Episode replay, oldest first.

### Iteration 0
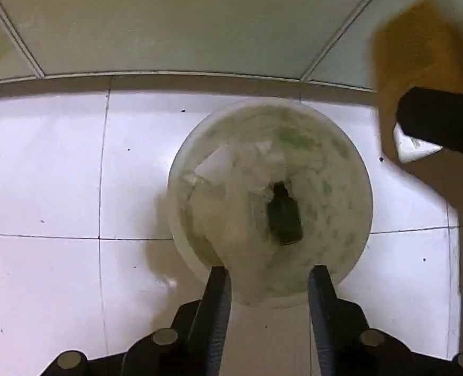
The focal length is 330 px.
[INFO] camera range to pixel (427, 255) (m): 0.447
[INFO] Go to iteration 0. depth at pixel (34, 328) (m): 0.342
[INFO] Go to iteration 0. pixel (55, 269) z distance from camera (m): 0.363

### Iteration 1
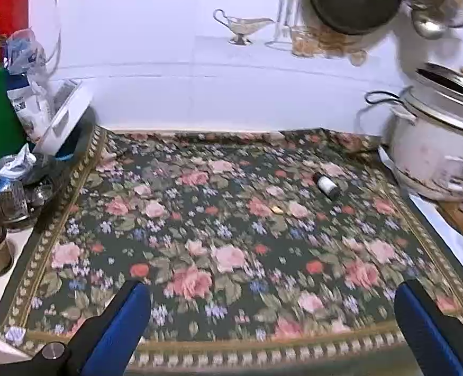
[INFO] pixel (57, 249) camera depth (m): 0.463
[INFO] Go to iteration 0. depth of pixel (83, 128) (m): 0.403
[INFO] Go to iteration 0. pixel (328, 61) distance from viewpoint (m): 0.386
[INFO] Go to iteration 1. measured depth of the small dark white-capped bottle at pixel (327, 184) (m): 0.635
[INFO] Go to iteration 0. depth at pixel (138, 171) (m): 0.405
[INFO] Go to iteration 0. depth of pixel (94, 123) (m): 0.406
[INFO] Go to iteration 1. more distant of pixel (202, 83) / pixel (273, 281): pixel (202, 83)
